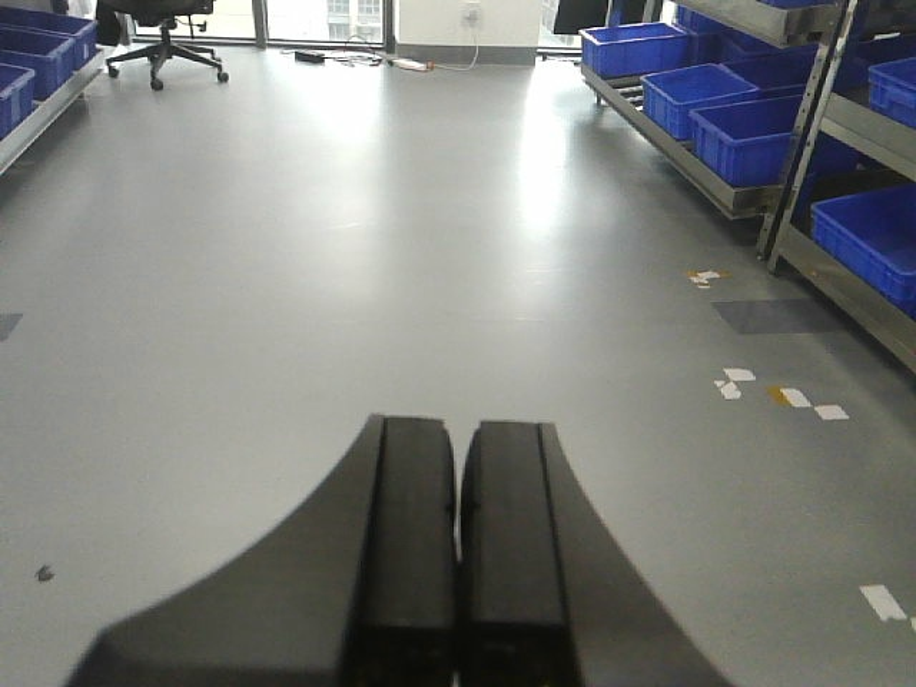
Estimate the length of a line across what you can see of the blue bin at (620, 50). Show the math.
Real span ≈ 51.7 cm
Opposite edges: (582, 55), (692, 43)
Span in the image = √((692 − 582)² + (55 − 43)²) = 111 px
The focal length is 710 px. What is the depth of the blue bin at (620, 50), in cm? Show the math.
Distance from the camera = focal length × real span / span in the image = 710 × 51.7 / 111 = 330.7 cm
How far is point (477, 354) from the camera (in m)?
1.784
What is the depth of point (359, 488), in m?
0.096
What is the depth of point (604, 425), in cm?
157.8
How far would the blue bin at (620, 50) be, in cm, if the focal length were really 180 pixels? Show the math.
Distance from the camera = focal length × real span / span in the image = 180 × 51.7 / 111 = 83.8 cm
